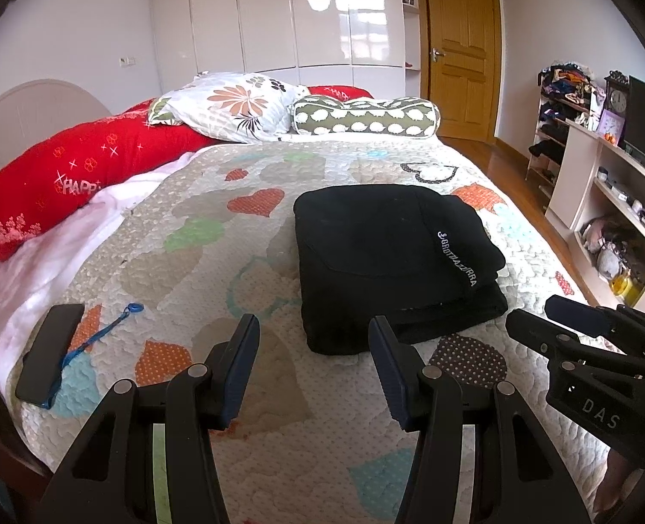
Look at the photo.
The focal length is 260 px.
how far between the spot at (354, 463) and the spot at (163, 77)
A) 972 mm
B) 1630 mm
C) 2733 mm
C) 2733 mm
If I'm looking through this camera, how far away is the spot at (285, 57)?
A) 1605 mm
B) 3247 mm
A) 1605 mm
how far away is the spot at (509, 250) from the camera in this shot
A) 186 mm
B) 283 mm
B) 283 mm
In this picture, how far from the camera is the spot at (163, 77)?
A) 855 mm
B) 1614 mm
B) 1614 mm
how much further is the spot at (339, 97) than the spot at (436, 294) from the cam
A) 433 mm
B) 816 mm
B) 816 mm
